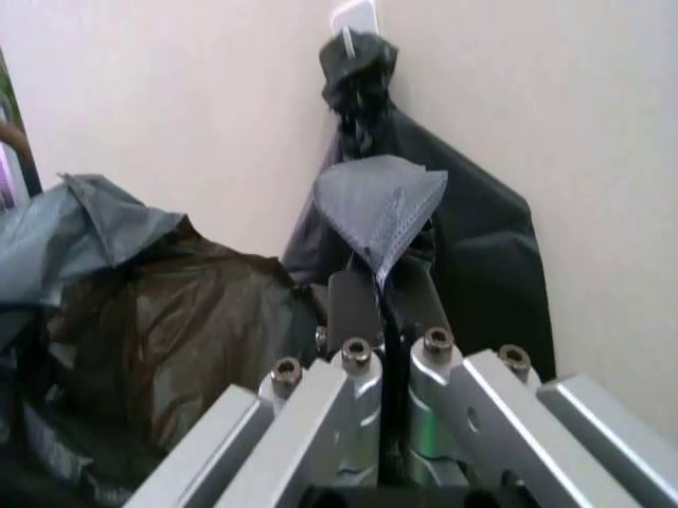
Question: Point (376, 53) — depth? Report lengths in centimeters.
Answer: That's 34.3 centimeters.

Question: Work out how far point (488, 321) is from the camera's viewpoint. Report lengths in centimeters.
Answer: I'd say 35.4 centimeters.

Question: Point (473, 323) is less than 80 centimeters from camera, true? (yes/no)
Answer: yes

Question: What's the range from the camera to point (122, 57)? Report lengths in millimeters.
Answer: Close to 493 millimeters.

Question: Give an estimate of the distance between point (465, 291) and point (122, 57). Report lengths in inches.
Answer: I'd say 20.6 inches.

